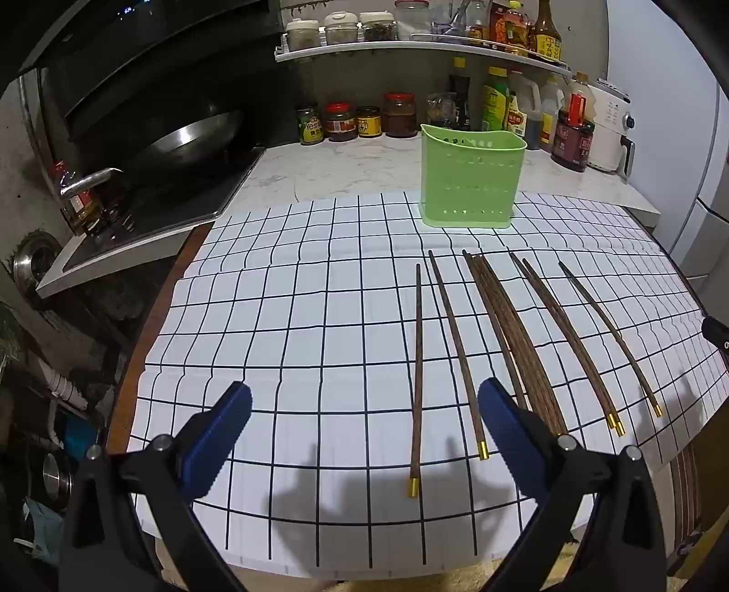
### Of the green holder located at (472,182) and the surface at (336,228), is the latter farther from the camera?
Yes

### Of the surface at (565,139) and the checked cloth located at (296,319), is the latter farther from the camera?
No

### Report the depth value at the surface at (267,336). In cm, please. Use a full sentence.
Along the camera's viewing axis, the surface at (267,336) is 28.7 cm out.

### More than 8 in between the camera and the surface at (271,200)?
Yes

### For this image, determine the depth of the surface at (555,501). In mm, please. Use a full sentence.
The distance between the lens and the surface at (555,501) is 41 mm.

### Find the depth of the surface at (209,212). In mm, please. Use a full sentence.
The distance from the camera to the surface at (209,212) is 484 mm.

